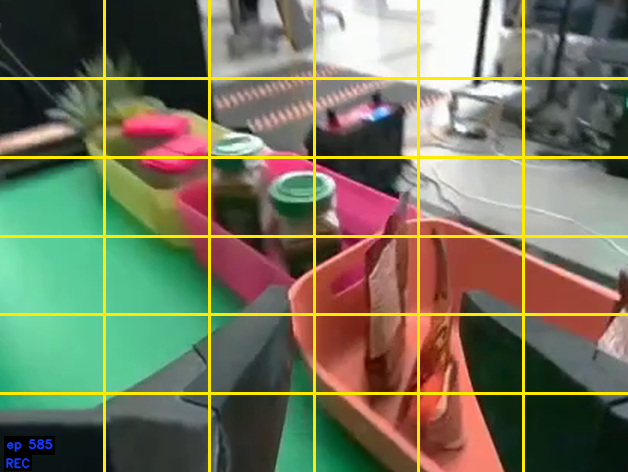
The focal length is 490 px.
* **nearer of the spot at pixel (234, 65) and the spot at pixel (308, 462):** The spot at pixel (308, 462)
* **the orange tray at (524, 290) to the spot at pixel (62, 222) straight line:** 0.463 m
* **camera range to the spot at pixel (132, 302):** 0.414 m
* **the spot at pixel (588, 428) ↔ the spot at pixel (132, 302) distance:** 0.400 m
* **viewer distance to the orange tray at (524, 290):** 0.311 m
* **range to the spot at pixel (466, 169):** 2.504 m
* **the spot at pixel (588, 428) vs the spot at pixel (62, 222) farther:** The spot at pixel (62, 222)
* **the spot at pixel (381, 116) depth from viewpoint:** 2.090 m
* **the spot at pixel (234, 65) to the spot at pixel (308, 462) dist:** 4.444 m
